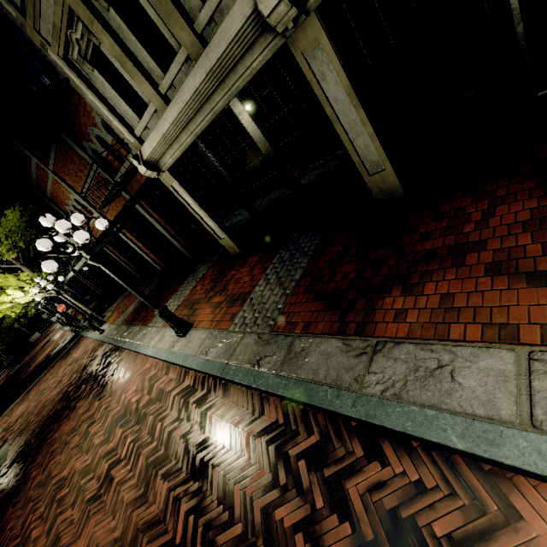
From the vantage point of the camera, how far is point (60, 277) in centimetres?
1345

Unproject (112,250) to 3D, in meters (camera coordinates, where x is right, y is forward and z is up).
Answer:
(-10.35, 17.58, 1.46)

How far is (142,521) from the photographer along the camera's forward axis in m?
3.55

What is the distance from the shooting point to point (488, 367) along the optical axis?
2.22 meters

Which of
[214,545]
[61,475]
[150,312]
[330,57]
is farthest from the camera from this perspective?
[150,312]

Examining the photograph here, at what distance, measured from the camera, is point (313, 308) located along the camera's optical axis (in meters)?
4.22

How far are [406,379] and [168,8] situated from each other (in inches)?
239

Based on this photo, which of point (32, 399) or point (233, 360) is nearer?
point (233, 360)

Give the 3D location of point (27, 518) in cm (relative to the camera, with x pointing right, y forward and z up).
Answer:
(-490, 546, -489)

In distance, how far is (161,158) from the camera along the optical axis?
6840 millimetres

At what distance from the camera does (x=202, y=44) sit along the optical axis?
4434mm

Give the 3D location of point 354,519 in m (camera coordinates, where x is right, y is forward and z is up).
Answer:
(0.65, 2.20, -1.97)

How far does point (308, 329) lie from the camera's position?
3979 millimetres

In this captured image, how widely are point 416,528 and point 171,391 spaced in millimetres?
4668

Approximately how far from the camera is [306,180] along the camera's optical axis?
566cm

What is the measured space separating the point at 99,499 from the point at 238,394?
117 inches

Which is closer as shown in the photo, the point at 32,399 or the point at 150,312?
the point at 150,312

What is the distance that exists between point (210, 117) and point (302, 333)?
14.5 ft

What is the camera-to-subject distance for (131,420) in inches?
221

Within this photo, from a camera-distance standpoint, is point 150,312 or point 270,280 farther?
point 150,312

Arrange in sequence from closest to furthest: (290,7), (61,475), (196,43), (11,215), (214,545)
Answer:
1. (214,545)
2. (290,7)
3. (196,43)
4. (61,475)
5. (11,215)

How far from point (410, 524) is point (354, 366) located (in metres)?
1.31

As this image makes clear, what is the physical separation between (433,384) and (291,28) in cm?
460
